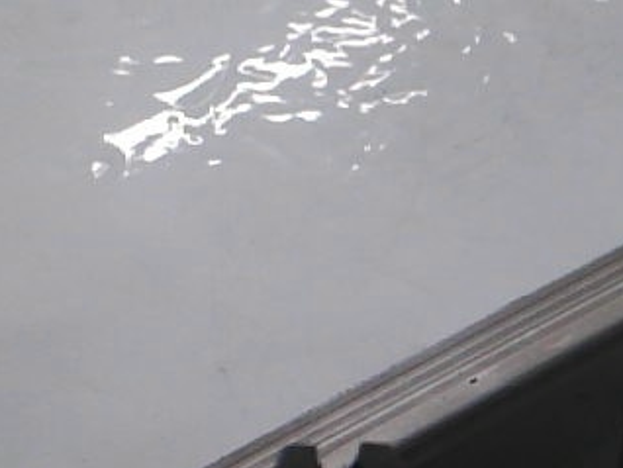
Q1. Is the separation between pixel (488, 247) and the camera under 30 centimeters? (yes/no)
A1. yes

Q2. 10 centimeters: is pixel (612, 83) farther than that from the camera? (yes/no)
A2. yes

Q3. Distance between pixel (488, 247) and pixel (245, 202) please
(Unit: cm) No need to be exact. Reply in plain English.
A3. Pixel (488, 247) and pixel (245, 202) sit about 6 centimeters from each other.

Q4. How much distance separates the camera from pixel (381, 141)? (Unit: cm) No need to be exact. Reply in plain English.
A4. From the viewpoint of this photo, pixel (381, 141) is 23 centimeters away.

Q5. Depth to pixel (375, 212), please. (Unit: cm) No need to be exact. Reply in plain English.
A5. Measured from the camera, pixel (375, 212) is 23 centimeters away.

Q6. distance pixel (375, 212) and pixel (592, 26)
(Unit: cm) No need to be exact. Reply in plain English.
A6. The real-world distance between pixel (375, 212) and pixel (592, 26) is approximately 7 centimeters.

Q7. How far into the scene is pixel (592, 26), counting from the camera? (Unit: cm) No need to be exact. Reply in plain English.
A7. Pixel (592, 26) sits 24 centimeters from the camera.

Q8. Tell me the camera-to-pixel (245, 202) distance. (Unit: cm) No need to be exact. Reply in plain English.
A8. The distance between the lens and pixel (245, 202) is 23 centimeters.

